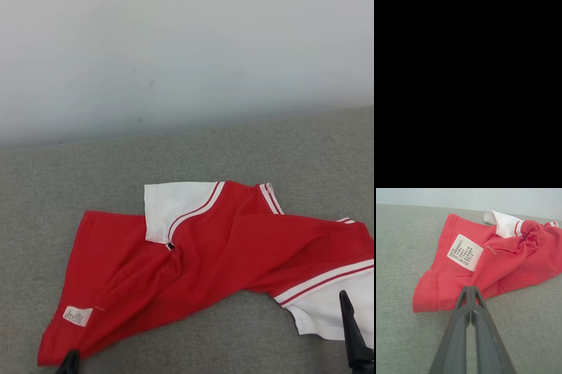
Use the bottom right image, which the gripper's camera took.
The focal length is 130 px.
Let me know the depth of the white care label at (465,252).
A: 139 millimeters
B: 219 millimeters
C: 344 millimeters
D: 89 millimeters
A: 139 millimeters
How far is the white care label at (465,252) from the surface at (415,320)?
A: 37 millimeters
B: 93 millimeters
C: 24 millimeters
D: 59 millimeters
B: 93 millimeters
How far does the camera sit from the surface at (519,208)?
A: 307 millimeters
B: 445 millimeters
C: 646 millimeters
C: 646 millimeters
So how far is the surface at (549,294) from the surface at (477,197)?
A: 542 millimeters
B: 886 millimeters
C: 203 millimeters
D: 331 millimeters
A: 542 millimeters
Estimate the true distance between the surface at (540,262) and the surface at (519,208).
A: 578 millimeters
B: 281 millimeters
A: 578 millimeters
